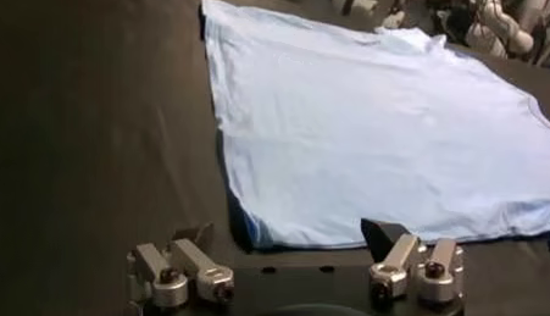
[INFO] camera depth of the T-shirt at column 395, row 139: 45.0 cm.
[INFO] the spot at pixel column 57, row 153-to-spot at pixel column 237, row 57 depth gap: 18.5 cm.
[INFO] the spot at pixel column 199, row 137 camera distance: 35.3 cm.
[INFO] depth at the spot at pixel column 487, row 270: 33.6 cm.
[INFO] the spot at pixel column 122, row 133 camera range: 32.7 cm.
